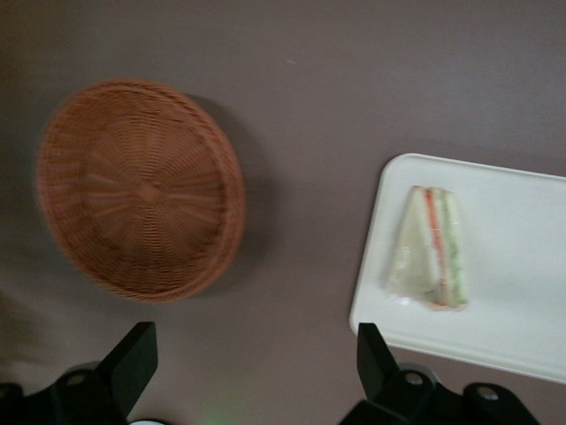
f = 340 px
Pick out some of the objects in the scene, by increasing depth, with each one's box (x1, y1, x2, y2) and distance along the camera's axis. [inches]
1. white tray: [350, 154, 566, 382]; 16.7 in
2. wrapped sandwich: [387, 186, 467, 308]; 16.9 in
3. brown wicker basket: [37, 79, 245, 302]; 19.0 in

